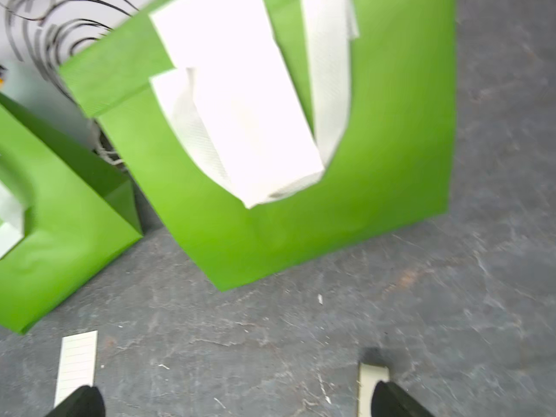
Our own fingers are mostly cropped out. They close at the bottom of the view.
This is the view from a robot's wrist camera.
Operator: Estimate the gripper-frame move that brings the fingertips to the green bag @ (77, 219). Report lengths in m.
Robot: left 0.203, down 0.060 and forward 0.269
